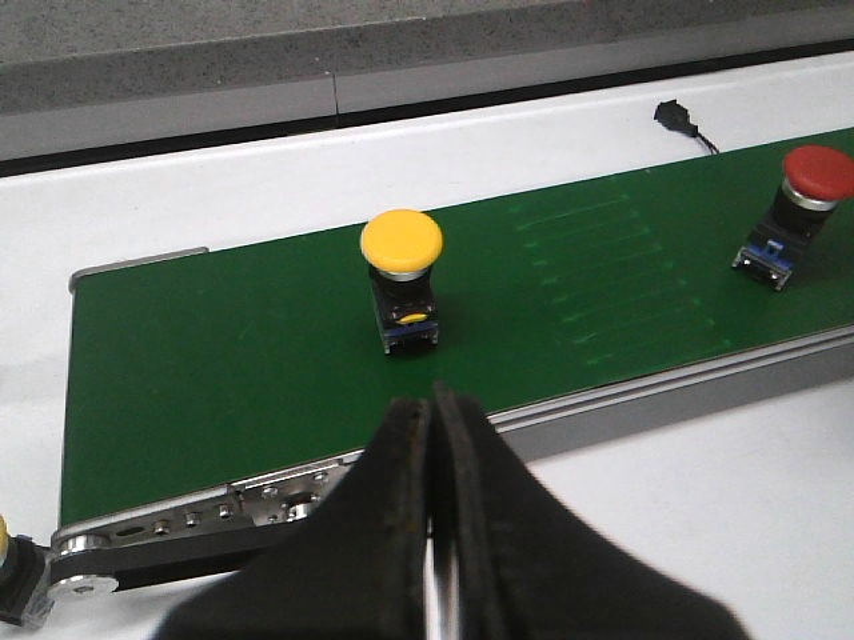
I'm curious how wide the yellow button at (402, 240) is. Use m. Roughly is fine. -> 0.04 m
